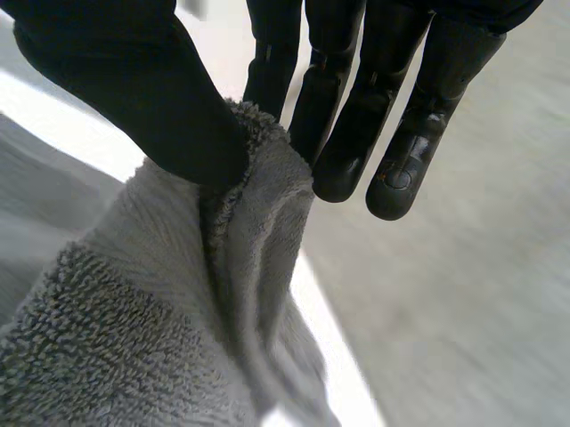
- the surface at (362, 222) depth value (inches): 27
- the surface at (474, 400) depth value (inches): 20
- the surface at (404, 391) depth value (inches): 22
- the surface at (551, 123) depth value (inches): 22
